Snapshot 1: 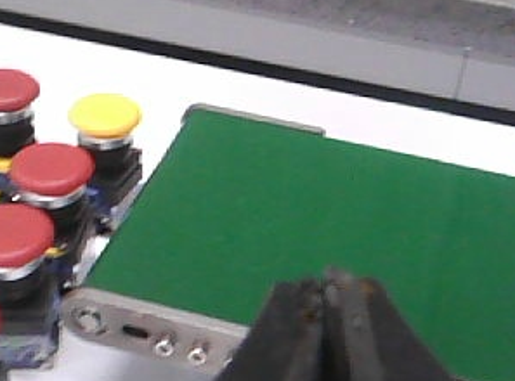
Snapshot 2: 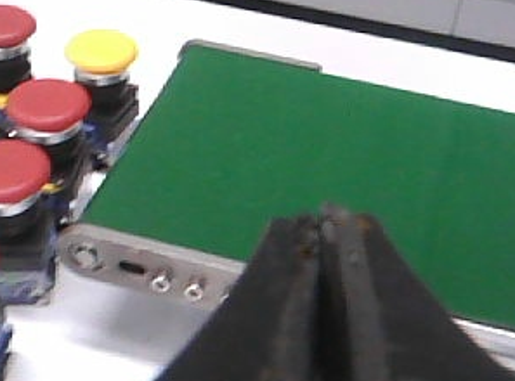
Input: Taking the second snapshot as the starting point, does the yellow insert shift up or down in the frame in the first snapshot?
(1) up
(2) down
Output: (2) down
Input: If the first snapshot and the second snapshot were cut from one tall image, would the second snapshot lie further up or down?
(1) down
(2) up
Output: (1) down
